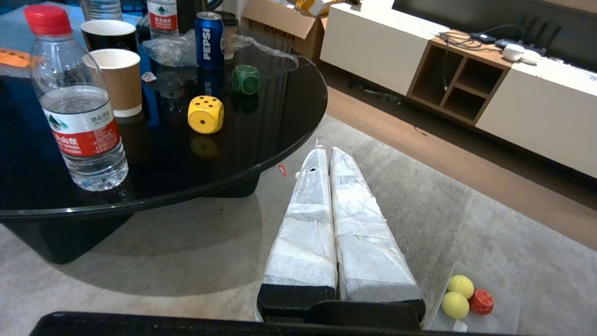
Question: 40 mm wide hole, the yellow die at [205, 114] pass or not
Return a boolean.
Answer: False

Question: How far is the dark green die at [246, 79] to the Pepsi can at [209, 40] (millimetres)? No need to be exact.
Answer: 146 mm

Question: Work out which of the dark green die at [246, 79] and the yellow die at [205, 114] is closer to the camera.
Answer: The yellow die

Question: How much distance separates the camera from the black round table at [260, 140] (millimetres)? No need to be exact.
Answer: 530 mm

